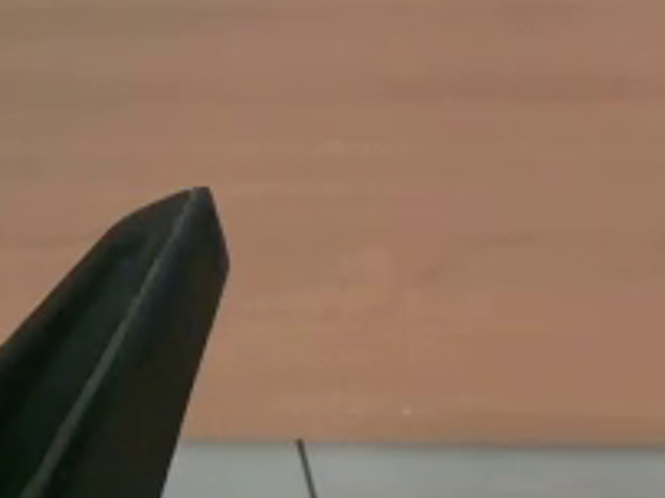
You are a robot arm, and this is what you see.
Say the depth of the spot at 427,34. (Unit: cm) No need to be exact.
Close to 69 centimetres.
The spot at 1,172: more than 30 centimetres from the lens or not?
yes
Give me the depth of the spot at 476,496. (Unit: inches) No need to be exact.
Roughly 18 inches.
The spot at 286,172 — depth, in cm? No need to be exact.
Maybe 58 centimetres.
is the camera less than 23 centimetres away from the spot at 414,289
no
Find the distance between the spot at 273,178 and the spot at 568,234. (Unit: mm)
The distance is about 163 millimetres.
